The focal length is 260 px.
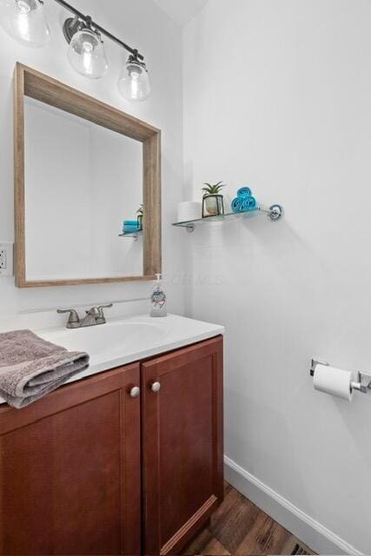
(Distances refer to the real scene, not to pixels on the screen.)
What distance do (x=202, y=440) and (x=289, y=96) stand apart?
143cm

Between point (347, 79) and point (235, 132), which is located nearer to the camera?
point (347, 79)

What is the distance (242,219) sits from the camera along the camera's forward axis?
1292 mm

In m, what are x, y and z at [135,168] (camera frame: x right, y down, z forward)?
(-0.27, -0.59, 1.40)

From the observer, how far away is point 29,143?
104 centimetres

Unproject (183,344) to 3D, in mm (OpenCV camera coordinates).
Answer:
(-6, 235, 924)

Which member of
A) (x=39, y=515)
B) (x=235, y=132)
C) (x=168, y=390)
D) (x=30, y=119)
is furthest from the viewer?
(x=235, y=132)

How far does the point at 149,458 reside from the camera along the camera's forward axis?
0.81 meters

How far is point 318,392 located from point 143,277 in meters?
0.93

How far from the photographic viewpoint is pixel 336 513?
99 centimetres

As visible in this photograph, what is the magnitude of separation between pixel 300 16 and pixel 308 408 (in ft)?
5.20

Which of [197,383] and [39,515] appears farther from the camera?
[197,383]

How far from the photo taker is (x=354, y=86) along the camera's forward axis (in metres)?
0.91

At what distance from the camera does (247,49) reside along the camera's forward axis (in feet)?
4.06

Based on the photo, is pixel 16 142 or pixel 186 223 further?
pixel 186 223

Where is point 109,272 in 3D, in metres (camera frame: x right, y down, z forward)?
(-0.37, -0.03, 1.27)

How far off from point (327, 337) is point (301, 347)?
117 mm

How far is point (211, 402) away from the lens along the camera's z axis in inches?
41.0

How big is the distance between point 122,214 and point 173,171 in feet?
1.42

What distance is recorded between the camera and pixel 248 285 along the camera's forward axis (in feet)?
4.19

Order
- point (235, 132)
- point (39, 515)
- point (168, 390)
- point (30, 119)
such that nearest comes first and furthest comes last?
point (39, 515)
point (168, 390)
point (30, 119)
point (235, 132)

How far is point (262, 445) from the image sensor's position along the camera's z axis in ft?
4.05

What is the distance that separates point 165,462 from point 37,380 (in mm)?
578
